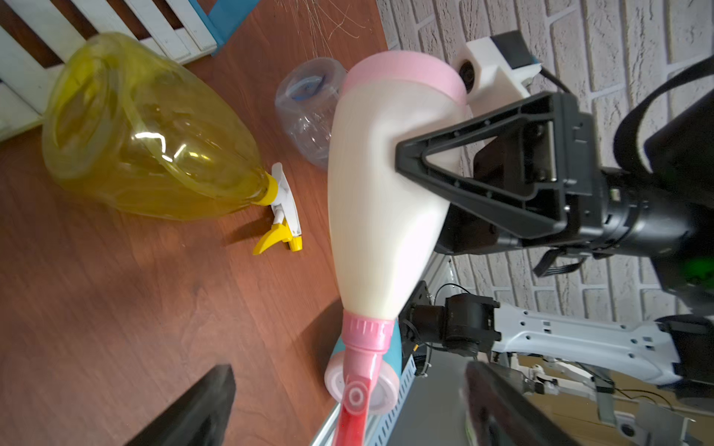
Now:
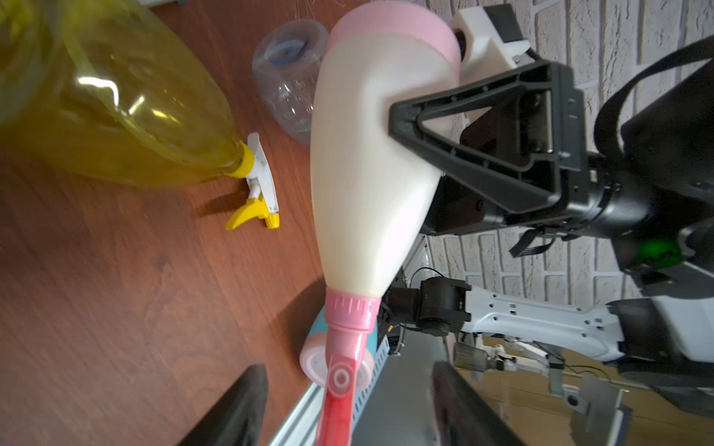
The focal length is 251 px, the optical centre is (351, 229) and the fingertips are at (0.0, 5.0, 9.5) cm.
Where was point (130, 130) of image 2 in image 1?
[173, 174]
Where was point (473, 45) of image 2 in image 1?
[481, 75]
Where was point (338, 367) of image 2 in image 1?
[353, 386]
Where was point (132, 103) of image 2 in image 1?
[176, 151]
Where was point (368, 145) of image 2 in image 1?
[377, 181]
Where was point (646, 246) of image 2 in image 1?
[689, 264]
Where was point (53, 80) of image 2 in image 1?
[115, 138]
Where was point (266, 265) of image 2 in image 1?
[290, 287]
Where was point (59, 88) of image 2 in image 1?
[119, 145]
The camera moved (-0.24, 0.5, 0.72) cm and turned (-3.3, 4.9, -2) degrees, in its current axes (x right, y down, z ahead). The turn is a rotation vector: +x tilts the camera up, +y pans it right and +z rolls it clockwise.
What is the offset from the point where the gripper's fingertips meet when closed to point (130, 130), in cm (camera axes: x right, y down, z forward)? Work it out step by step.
In image 1: (173, 174)
Lens distortion: small, but non-square pixels can throw off triangulation
Estimated depth ~ 12.5 cm
Right of the camera ~ -11.0 cm
Down from the camera ~ -4.7 cm
From the fingertips = (right, down, depth) - fingertips = (-11.0, -4.7, 12.5) - (0.0, 5.0, 9.5) = (-11.0, -9.7, 3.0) cm
If I closed now, would that point be between the fingertips? no
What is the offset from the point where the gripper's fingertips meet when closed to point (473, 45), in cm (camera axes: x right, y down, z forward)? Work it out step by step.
In image 1: (481, 75)
Lens distortion: small, but non-square pixels can throw off triangulation
Estimated depth ~ 16.5 cm
Right of the camera ~ 8.1 cm
Down from the camera ~ -11.4 cm
From the fingertips = (right, down, depth) - fingertips = (8.1, -11.4, 16.5) - (0.0, 5.0, 9.5) = (8.1, -16.4, 7.0) cm
If I closed now, would that point be between the fingertips? no
